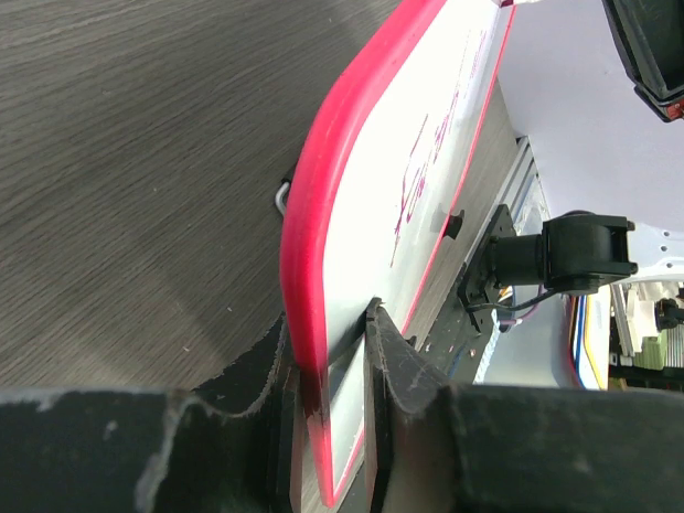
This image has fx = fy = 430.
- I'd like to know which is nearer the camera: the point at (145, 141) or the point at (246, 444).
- the point at (246, 444)
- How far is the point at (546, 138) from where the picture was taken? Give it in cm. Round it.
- around 73 centimetres
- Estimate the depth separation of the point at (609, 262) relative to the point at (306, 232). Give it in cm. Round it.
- around 37 centimetres
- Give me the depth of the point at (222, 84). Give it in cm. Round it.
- around 26 centimetres
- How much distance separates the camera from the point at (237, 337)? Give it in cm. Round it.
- around 25 centimetres
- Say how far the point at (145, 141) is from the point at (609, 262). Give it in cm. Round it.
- around 45 centimetres
